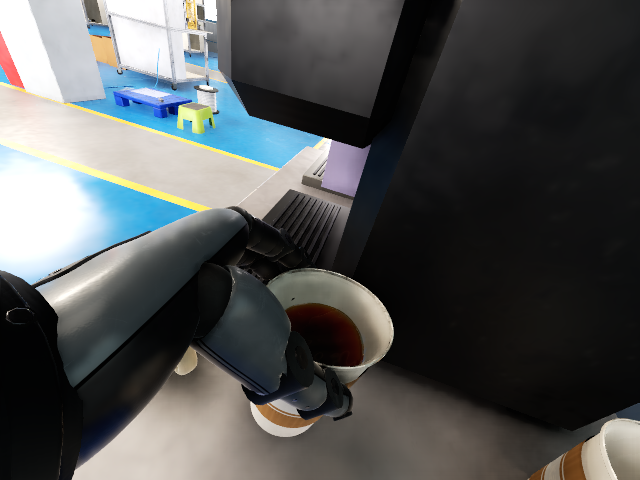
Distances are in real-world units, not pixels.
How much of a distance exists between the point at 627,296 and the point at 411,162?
0.170 metres

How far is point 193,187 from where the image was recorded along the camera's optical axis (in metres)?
1.928

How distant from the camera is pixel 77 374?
4.6cm

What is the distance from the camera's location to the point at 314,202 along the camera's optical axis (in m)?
0.503

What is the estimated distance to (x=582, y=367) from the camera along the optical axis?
0.212m

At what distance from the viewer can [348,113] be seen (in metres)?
0.155

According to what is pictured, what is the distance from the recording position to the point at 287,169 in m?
0.670

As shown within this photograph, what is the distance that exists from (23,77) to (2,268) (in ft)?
9.481

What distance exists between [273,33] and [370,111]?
0.223ft

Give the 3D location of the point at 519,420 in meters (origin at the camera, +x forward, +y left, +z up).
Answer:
(0.278, -0.215, -0.194)

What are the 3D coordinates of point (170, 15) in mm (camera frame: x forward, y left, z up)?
(3506, 2030, 3049)

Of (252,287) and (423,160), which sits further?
(423,160)

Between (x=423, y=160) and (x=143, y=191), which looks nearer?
(x=423, y=160)

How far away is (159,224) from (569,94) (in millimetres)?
1774

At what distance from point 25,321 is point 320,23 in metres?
0.164

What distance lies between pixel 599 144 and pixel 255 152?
9.288 feet

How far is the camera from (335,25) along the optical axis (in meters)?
0.133

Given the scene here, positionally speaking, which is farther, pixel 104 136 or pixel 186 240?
pixel 104 136

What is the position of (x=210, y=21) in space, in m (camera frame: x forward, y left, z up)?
(8.668, 3.677, 7.338)

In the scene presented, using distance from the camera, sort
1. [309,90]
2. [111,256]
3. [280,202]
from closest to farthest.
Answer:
[111,256] < [309,90] < [280,202]

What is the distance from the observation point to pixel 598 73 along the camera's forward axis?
118 millimetres

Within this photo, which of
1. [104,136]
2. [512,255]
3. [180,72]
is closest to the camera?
[512,255]

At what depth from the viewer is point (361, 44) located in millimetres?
135
